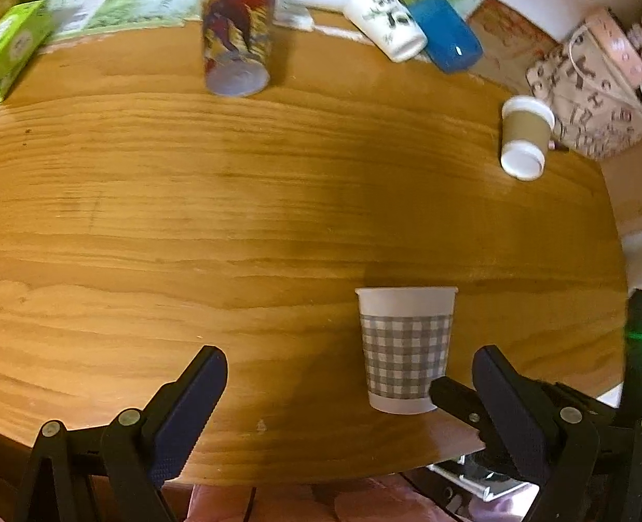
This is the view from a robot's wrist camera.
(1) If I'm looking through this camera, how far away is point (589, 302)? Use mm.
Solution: 326 mm
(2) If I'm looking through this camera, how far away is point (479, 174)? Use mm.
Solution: 311 mm
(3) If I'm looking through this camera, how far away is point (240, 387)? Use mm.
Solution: 212 mm
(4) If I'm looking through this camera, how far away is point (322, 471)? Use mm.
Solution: 210 mm
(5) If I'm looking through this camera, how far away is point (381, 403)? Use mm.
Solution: 202 mm
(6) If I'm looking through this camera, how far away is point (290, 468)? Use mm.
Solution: 206 mm
